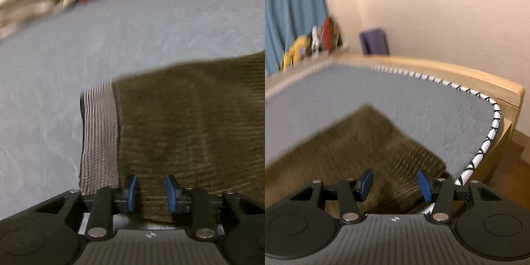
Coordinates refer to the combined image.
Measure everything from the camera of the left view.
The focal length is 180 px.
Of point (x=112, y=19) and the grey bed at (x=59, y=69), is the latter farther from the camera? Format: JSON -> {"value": false}
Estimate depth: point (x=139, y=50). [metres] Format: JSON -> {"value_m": 0.388}
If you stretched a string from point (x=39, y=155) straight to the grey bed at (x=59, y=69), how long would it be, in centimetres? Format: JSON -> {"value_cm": 24.2}
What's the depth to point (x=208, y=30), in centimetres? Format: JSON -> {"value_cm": 40.3}
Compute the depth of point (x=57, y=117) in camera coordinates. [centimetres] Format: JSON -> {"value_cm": 32.0}
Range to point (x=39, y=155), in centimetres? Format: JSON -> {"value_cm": 28.0}
